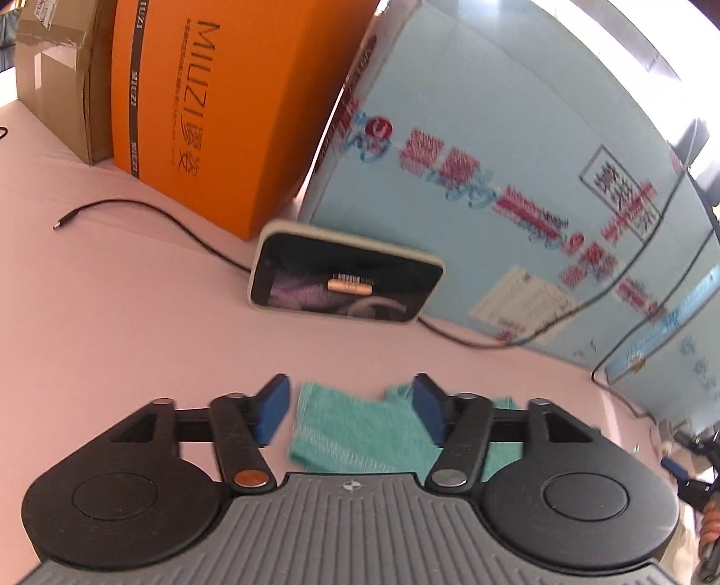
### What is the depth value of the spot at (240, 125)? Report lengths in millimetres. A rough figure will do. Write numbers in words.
Two hundred eleven millimetres

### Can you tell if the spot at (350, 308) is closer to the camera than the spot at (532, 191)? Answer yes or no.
No

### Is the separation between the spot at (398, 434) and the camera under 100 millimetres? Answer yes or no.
No

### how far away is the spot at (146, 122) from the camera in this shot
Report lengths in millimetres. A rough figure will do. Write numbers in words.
Two hundred thirty-three millimetres

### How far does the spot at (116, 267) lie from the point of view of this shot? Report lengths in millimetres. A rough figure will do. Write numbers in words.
Two hundred twenty-one millimetres

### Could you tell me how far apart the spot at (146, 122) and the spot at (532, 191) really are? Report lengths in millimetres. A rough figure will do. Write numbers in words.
Three hundred thirty-two millimetres

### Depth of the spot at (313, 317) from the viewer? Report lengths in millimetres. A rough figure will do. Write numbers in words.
Two hundred seventy-one millimetres

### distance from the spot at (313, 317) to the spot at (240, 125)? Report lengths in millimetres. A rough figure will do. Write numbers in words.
One hundred sixty millimetres

